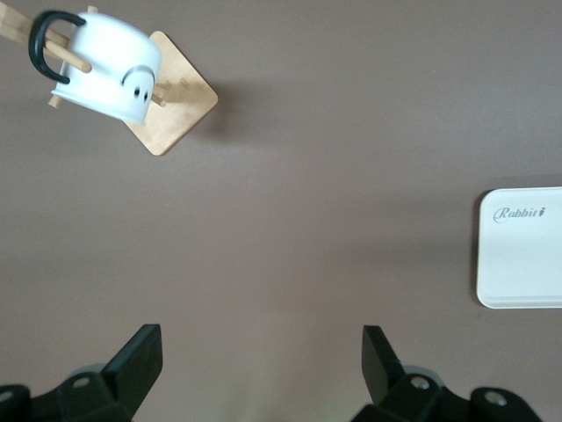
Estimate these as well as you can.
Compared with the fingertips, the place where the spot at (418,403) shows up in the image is lower.
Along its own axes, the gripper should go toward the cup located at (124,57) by 6 inches left and 8 inches up.
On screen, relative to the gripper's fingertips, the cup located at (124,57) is higher.
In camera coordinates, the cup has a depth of 13 inches.
